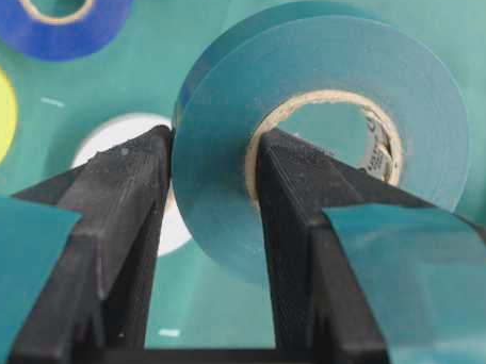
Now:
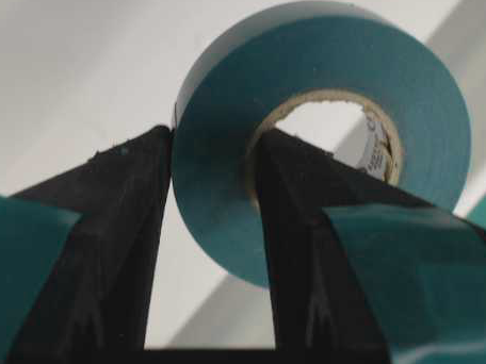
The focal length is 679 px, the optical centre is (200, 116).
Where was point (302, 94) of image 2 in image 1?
moved
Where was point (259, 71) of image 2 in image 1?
moved
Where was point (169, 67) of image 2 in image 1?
out of view
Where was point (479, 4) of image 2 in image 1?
out of view
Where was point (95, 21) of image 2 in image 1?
out of view
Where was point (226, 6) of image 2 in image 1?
out of view
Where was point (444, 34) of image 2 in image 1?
out of view
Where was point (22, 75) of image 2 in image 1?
out of view
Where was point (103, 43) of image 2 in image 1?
out of view
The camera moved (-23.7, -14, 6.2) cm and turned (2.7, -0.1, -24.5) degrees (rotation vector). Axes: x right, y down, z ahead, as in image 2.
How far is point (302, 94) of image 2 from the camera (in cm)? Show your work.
Same point in image 1: it moved, so can't triangulate
Estimated depth ≈ 14.6 cm
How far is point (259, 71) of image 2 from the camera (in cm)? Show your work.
Same point in image 1: it moved, so can't triangulate
Estimated depth ≈ 14.3 cm
